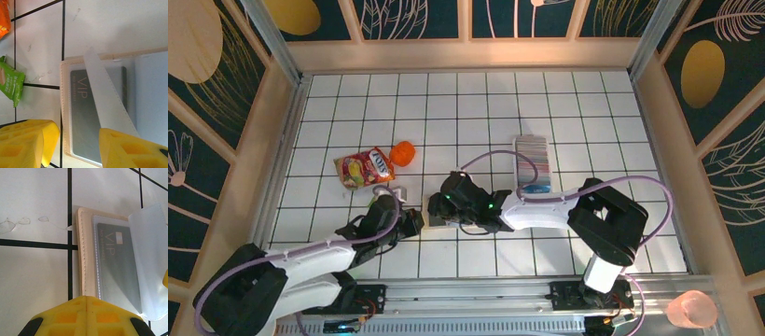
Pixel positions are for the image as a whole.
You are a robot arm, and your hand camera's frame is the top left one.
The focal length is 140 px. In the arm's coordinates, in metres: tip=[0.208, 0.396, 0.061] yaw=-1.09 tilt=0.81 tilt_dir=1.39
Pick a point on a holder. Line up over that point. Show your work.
Holder: at (65, 105)
Where the gripper would land: (98, 123)
Gap right in the picture ≈ -0.042 m
Gap up in the picture ≈ 0.012 m
Picture right, in the arm's axes = (cos(yaw), sin(yaw)) = (cos(-1.09), sin(-1.09)) = (0.462, -0.887)
Picture up, in the arm's axes = (-sin(yaw), cos(yaw)) = (0.887, 0.462)
Move = gap right * picture right + gap up * picture up = -0.042 * (0.462, -0.887) + 0.012 * (0.887, 0.462) = (-0.009, 0.043) m
Target = tip + move = (0.208, 0.396) + (-0.009, 0.043) = (0.199, 0.439) m
Distance to move = sqrt((-0.009)^2 + 0.043^2) = 0.044 m
Lined up to begin with (within 0.02 m)? 0.044 >= 0.02, so no
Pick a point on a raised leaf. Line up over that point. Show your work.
Raised leaf: at (106, 101)
Where the gripper would land: (98, 123)
Gap right in the picture ≈ 0.008 m
Gap up in the picture ≈ 0.020 m
Picture right, in the arm's axes = (cos(yaw), sin(yaw)) = (cos(-1.09), sin(-1.09)) = (0.462, -0.887)
Picture up, in the arm's axes = (-sin(yaw), cos(yaw)) = (0.887, 0.462)
Move = gap right * picture right + gap up * picture up = 0.008 * (0.462, -0.887) + 0.020 * (0.887, 0.462) = (0.021, 0.002) m
Target = tip + move = (0.208, 0.396) + (0.021, 0.002) = (0.229, 0.398) m
Distance to move = sqrt(0.021^2 + 0.002^2) = 0.021 m
Lined up to begin with (within 0.02 m)? 0.021 >= 0.02, so no
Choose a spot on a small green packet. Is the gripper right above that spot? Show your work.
Small green packet: at (9, 80)
Where the gripper would land: (98, 123)
Gap right in the picture ≈ -0.136 m
Gap up in the picture ≈ 0.043 m
Picture right, in the arm's axes = (cos(yaw), sin(yaw)) = (cos(-1.09), sin(-1.09)) = (0.462, -0.887)
Picture up, in the arm's axes = (-sin(yaw), cos(yaw)) = (0.887, 0.462)
Move = gap right * picture right + gap up * picture up = -0.136 * (0.462, -0.887) + 0.043 * (0.887, 0.462) = (-0.025, 0.140) m
Target = tip + move = (0.208, 0.396) + (-0.025, 0.140) = (0.183, 0.536) m
Distance to move = sqrt((-0.025)^2 + 0.140^2) = 0.142 m
Lined up (within 0.02 m)? 0.142 >= 0.02, so no
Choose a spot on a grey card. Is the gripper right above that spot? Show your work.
Grey card: at (86, 119)
Where the gripper would land: (98, 123)
Gap right in the picture ≈ -0.013 m
Gap up in the picture ≈ 0.001 m
Picture right, in the arm's axes = (cos(yaw), sin(yaw)) = (cos(-1.09), sin(-1.09)) = (0.462, -0.887)
Picture up, in the arm's axes = (-sin(yaw), cos(yaw)) = (0.887, 0.462)
Move = gap right * picture right + gap up * picture up = -0.013 * (0.462, -0.887) + 0.001 * (0.887, 0.462) = (-0.005, 0.012) m
Target = tip + move = (0.208, 0.396) + (-0.005, 0.012) = (0.203, 0.408) m
Distance to move = sqrt((-0.005)^2 + 0.012^2) = 0.013 m
Lined up (within 0.02 m)? 0.013 < 0.02, so yes
